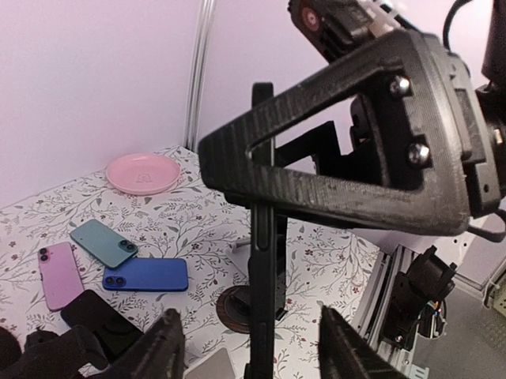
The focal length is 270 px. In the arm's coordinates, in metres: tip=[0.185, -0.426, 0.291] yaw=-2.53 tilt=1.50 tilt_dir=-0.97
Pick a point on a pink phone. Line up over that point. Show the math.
Pink phone: at (62, 284)
Going straight down, the gripper lands at: (251, 322)
Offset right in the picture ≈ -0.255 m
Offset up in the picture ≈ 0.166 m
Picture right, in the arm's axes = (cos(yaw), sin(yaw)) = (cos(-2.53), sin(-2.53)) = (-0.819, -0.574)
Picture up, in the arm's axes = (-sin(yaw), cos(yaw)) = (0.574, -0.819)
Move = offset right × picture right + offset up × picture up = -0.255 × (-0.819, -0.574) + 0.166 × (0.574, -0.819) = (0.304, 0.010) m
New position = tip + move = (0.185, -0.426) + (0.304, 0.010) = (0.489, -0.416) m
Distance to move = √(0.304² + 0.010²) = 0.304 m
Lined up before the move (within 0.02 m)? 0.304 ≥ 0.02, so no
